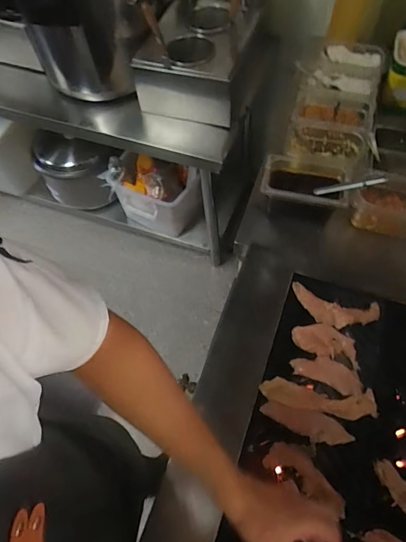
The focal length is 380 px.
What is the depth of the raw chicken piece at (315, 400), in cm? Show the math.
Opposite edges: (259, 391), (376, 406)
Actual size ~ 19.3 cm
Apparent size = sqrt((376 - 259)**2 + (406 - 391)**2) = 118 px
Depth = focal length * actual size / apparent size = 380 * 19.3 / 118 = 62.2 cm
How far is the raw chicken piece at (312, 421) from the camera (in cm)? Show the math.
Opposite edges: (265, 403), (350, 442)
Actual size ~ 14.9 cm
Apparent size = sqrt((350 - 265)**2 + (442 - 403)**2) = 94 px
Depth = focal length * actual size / apparent size = 380 * 14.9 / 94 = 60.2 cm
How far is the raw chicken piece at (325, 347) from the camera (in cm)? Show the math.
Opposite edges: (291, 330), (356, 354)
Actual size ~ 12.1 cm
Apparent size = sqrt((356 - 291)**2 + (354 - 330)**2) = 69 px
Depth = focal length * actual size / apparent size = 380 * 12.1 / 69 = 66.6 cm
